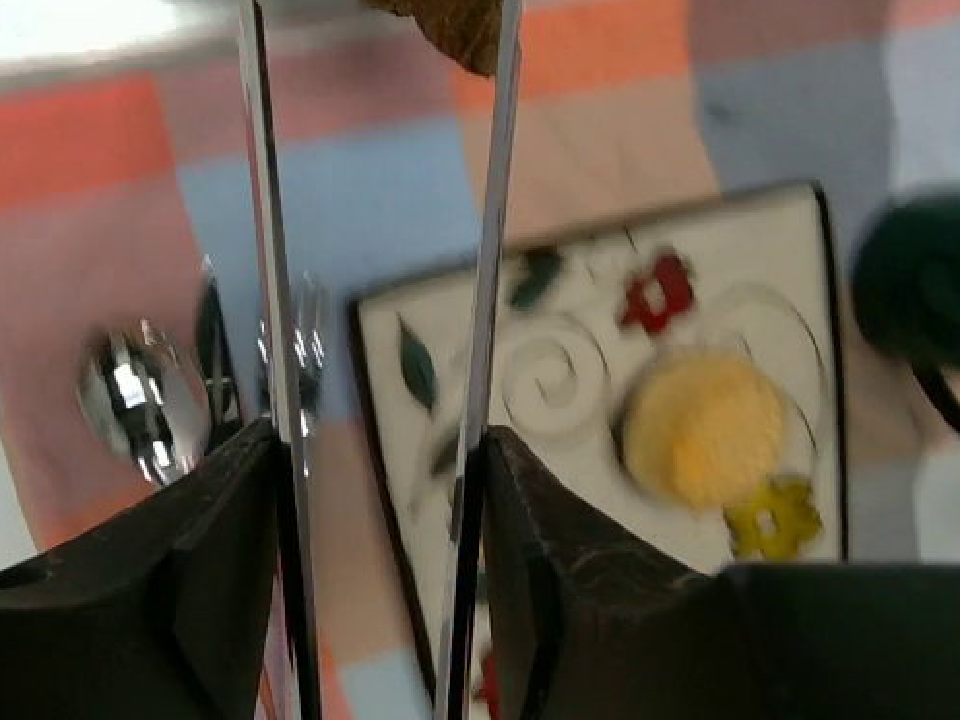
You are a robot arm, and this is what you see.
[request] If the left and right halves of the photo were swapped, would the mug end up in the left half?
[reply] Yes
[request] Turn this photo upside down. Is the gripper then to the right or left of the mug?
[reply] Right
